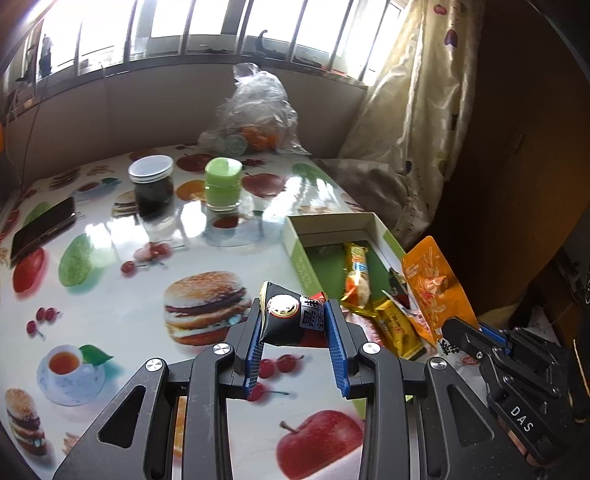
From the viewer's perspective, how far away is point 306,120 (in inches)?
23.81

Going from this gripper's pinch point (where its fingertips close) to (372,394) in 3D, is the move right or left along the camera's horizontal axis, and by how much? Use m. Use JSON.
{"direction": "right", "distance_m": 0.027}

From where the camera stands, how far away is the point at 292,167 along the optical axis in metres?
0.458

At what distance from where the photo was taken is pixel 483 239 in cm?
65.3

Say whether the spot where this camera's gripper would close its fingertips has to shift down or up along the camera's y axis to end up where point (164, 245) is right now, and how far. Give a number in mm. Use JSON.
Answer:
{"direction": "up", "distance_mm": 38}

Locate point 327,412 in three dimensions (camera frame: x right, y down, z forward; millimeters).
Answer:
(31, 149, 166)

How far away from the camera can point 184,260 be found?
245 millimetres

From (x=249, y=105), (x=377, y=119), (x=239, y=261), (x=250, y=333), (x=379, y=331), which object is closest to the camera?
(x=250, y=333)

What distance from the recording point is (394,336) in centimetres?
21.7

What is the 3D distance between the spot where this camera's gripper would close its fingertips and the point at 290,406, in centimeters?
11.0

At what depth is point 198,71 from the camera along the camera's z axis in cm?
37.3

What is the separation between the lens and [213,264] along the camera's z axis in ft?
0.826

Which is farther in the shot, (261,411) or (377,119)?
(377,119)

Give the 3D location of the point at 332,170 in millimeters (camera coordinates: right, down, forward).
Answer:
(120, -240, 664)

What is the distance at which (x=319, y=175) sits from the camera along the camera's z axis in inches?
17.83

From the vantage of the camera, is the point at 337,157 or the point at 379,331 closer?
the point at 379,331

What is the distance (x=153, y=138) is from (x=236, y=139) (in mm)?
219

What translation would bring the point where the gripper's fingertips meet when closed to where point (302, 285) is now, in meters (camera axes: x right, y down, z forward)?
(0.011, 0.007, 0.125)

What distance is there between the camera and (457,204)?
738 mm

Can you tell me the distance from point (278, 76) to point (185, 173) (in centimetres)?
36.9

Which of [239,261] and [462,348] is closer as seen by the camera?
[462,348]

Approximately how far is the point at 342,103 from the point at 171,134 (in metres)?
0.520

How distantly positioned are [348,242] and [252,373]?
0.881 feet

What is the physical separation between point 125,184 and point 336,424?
18.28 inches

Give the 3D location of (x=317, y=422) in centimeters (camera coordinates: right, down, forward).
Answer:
(2.2, 15.5, 15.8)

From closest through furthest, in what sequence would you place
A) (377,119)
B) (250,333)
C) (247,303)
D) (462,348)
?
1. (250,333)
2. (462,348)
3. (247,303)
4. (377,119)

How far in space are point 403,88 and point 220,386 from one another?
0.822 m
